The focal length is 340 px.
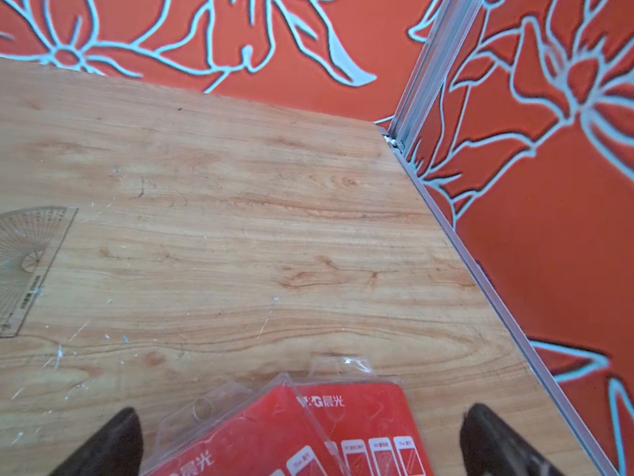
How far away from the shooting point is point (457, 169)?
1.434 feet

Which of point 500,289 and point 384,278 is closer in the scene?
point 384,278

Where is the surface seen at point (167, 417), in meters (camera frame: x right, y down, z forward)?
(-0.076, 0.084, 0.169)

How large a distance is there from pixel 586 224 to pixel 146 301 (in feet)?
1.136

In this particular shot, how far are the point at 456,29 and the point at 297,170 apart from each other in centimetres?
29.8

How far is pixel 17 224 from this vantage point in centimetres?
21.9

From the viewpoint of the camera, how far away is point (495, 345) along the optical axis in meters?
0.269

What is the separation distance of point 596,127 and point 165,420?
1.221ft

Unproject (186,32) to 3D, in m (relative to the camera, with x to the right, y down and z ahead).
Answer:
(-0.171, -0.251, 0.431)

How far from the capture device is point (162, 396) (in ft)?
0.575

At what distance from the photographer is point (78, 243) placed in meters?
0.222

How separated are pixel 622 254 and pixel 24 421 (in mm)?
391

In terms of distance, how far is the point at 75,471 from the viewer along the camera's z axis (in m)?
0.070

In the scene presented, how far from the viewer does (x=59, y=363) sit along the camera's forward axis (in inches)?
6.74

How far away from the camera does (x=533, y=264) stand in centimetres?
33.5

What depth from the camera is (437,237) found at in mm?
349

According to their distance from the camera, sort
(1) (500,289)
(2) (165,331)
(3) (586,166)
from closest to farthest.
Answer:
(2) (165,331)
(3) (586,166)
(1) (500,289)

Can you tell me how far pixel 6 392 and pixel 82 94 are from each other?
300 mm

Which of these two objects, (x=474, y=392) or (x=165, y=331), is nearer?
(x=165, y=331)

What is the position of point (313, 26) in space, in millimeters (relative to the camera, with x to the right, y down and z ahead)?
(-5, -272, 462)

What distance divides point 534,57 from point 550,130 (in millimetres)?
77

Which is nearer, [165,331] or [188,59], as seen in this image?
[165,331]

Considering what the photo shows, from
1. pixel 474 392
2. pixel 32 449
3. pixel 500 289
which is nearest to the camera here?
pixel 32 449
